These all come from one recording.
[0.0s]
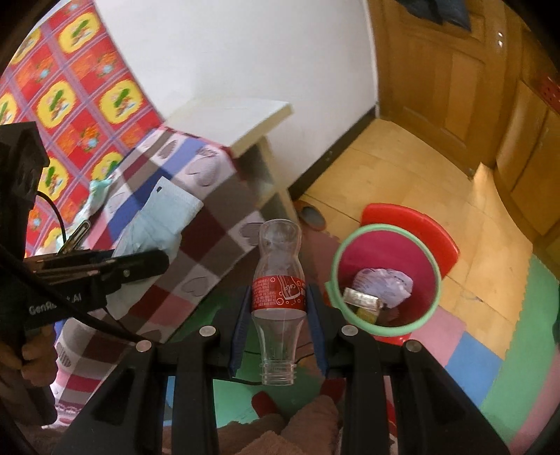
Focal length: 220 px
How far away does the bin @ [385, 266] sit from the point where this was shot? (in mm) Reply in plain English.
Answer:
The camera is 534 mm from the bin @ [385, 266].
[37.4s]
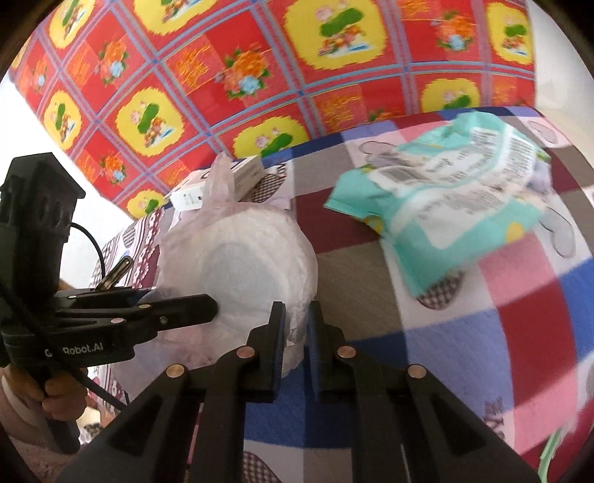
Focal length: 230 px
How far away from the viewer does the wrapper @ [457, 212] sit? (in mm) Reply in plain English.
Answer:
That's 114 mm.
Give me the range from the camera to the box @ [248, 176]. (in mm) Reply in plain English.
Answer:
I'd estimate 269 mm.
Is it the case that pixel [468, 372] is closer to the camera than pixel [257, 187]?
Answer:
yep
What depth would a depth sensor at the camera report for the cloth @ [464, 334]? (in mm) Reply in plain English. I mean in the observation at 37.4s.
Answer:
115 mm.
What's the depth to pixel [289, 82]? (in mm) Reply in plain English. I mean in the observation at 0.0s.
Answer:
Estimated at 746 mm.
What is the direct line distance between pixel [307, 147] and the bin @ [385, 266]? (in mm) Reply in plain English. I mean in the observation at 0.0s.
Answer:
Just about 766 mm.
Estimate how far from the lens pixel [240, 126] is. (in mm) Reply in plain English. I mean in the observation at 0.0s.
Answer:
Roughly 314 mm.
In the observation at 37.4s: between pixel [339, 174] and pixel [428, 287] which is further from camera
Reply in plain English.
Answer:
Pixel [339, 174] is further away.
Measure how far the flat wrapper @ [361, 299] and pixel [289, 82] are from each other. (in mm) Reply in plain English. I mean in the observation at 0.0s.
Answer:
Close to 857 mm.
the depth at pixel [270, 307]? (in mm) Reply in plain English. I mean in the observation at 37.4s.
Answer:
Pixel [270, 307] sits about 134 mm away.
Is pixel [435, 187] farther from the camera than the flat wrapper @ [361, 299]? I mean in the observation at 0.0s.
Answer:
yep
